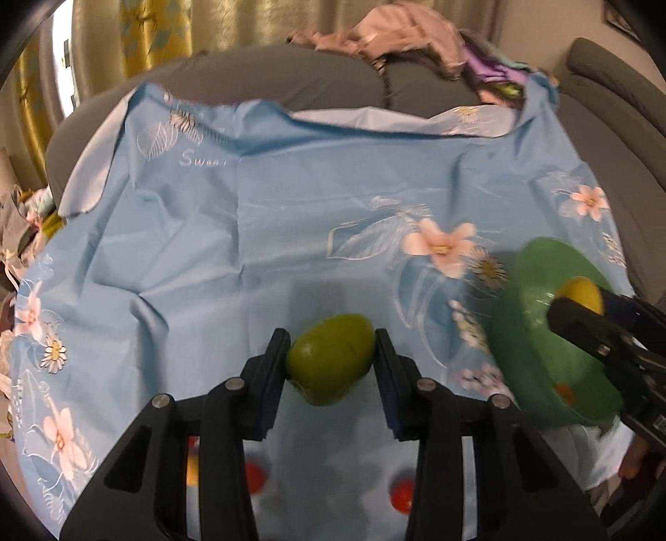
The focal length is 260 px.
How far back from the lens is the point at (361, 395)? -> Along the camera's viewing axis, the point at (361, 395) is 18.5 centimetres out.
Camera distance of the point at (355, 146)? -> From the viewpoint of this photo, the point at (355, 146) is 42.9 centimetres away.
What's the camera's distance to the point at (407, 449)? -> The camera sees the point at (407, 449) at a depth of 15.7 centimetres.
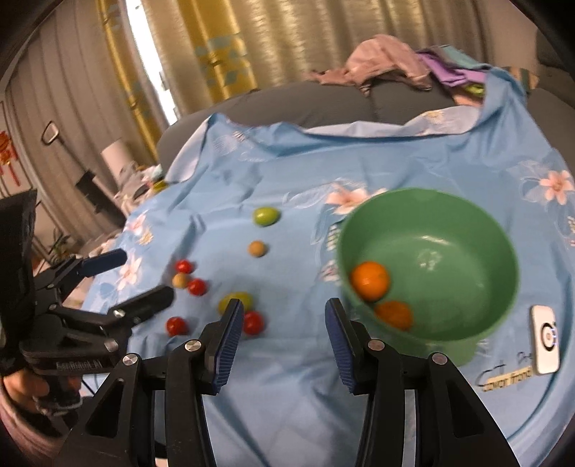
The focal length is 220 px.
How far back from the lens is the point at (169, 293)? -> Along the camera's viewing axis, the point at (169, 293) is 13.9 centimetres out.
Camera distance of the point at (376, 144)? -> From the viewpoint of this photo, the point at (376, 144) is 52.1 centimetres away.
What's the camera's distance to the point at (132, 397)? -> The camera sees the point at (132, 397) at a depth of 4.4 centimetres.
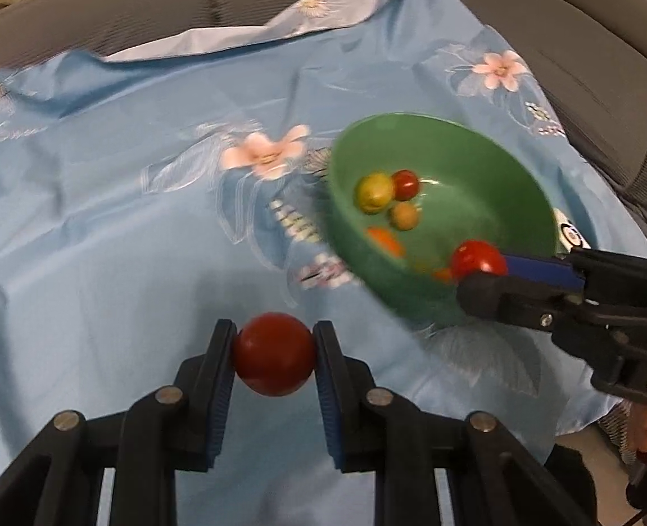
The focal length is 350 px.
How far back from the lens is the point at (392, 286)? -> Along the camera's viewing axis, the point at (392, 286) is 22.2 centimetres out.
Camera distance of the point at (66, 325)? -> From the viewpoint of this photo, the point at (66, 325) is 21.5 centimetres away.
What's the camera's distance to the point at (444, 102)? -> The camera sees the point at (444, 102) at a depth of 52.5 centimetres.
